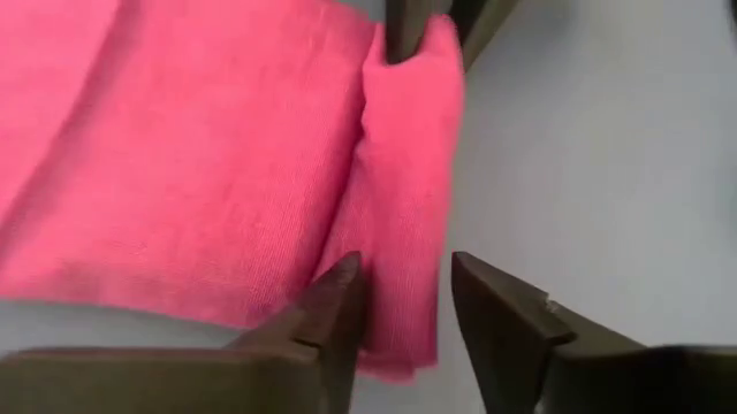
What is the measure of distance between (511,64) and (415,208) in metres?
0.104

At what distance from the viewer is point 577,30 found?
182 millimetres

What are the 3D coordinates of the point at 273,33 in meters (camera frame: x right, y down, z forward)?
(-0.033, -0.060, 0.124)

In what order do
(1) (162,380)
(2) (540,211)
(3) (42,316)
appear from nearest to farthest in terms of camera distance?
(1) (162,380) < (3) (42,316) < (2) (540,211)

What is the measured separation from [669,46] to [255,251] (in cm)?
23.6

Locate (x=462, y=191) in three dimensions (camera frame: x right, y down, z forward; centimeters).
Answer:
(3.4, -0.8, 14.0)

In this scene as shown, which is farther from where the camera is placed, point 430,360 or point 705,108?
point 705,108

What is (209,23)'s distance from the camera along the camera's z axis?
0.393 ft

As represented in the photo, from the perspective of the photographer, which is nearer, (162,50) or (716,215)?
(162,50)

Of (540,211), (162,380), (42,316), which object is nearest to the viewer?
(162,380)

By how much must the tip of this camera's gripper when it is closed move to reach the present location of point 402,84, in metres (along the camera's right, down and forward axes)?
(-0.001, -0.058, 0.006)

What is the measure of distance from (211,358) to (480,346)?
66mm

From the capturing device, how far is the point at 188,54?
116 mm

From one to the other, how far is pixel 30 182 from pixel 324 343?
9.3 cm

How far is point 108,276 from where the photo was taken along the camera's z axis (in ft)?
0.317

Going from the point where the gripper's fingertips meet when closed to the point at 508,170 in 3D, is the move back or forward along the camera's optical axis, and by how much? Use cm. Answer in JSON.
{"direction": "forward", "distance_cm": 4.0}

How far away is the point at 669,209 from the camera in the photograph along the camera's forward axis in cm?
16.8

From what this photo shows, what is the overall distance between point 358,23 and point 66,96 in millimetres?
95

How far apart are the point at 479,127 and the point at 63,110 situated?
0.452ft

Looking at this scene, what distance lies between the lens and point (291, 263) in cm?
10.9

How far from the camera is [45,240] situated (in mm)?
94

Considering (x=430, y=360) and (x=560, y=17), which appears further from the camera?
(x=560, y=17)

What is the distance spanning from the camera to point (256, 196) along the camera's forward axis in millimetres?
111

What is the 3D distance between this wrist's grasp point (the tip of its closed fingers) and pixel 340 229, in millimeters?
25

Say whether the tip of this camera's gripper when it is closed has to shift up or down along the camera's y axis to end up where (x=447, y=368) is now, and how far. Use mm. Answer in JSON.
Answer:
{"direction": "down", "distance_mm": 32}

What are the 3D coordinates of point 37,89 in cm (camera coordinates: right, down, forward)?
(-9.2, -3.4, 10.1)

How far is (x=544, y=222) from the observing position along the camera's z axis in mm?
148
